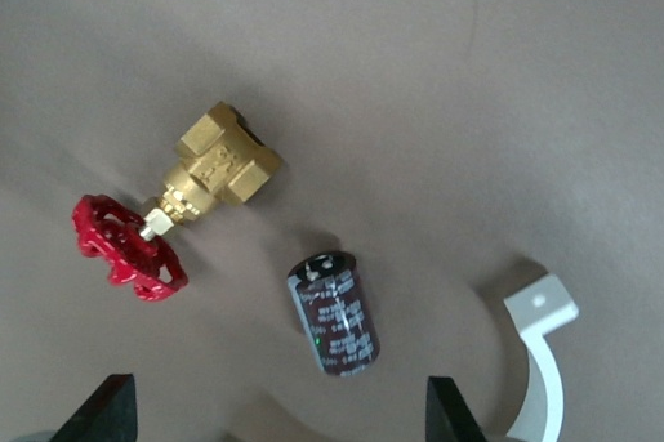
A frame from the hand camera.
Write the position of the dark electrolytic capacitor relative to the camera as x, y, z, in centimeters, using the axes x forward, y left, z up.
[20.3, -0.8, -4.0]
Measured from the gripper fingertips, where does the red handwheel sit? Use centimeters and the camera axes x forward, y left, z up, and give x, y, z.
[2.2, 5.9, 5.2]
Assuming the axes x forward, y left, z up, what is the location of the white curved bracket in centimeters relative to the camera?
[23.3, -10.5, -8.6]
